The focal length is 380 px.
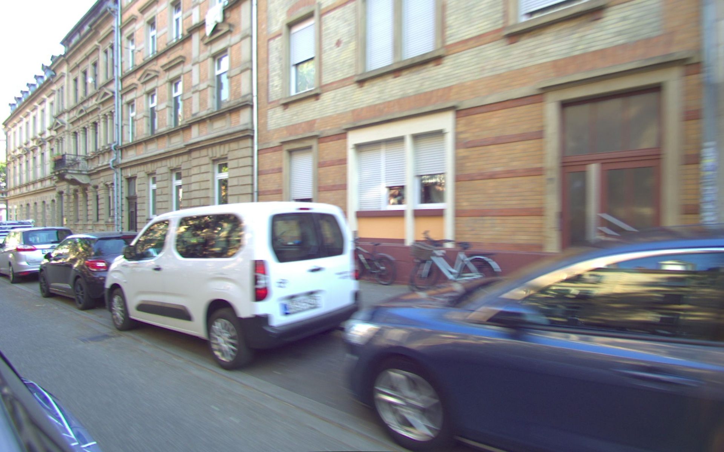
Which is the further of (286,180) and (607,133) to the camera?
(286,180)

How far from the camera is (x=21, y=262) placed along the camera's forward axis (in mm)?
10903

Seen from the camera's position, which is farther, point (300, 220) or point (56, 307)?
point (56, 307)

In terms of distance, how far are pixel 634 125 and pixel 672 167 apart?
923 mm

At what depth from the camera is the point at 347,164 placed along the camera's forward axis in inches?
388

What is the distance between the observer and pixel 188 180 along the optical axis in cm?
1521

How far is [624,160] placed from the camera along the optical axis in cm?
626

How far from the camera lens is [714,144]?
532cm

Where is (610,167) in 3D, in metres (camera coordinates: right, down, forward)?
(4.31, -0.94, 6.39)

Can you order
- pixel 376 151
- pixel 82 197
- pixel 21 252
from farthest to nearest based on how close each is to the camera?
pixel 82 197, pixel 21 252, pixel 376 151

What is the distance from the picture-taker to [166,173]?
16440 mm

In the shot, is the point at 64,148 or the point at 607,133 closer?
the point at 607,133

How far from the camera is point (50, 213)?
28.9 m

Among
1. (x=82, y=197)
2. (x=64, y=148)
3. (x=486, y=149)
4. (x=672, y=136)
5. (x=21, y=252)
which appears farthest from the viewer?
(x=64, y=148)

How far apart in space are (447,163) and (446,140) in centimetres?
48

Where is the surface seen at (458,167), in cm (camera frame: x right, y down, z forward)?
(216, -118, 795)

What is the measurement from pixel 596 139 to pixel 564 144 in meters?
0.49

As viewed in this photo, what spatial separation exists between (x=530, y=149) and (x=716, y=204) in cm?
274

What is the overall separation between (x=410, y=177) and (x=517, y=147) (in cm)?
237

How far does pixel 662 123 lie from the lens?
5.95 m

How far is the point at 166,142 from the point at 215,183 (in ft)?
14.1

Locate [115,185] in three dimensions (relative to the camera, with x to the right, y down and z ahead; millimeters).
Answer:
(-12591, -1994, 19701)

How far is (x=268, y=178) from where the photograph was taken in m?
12.0
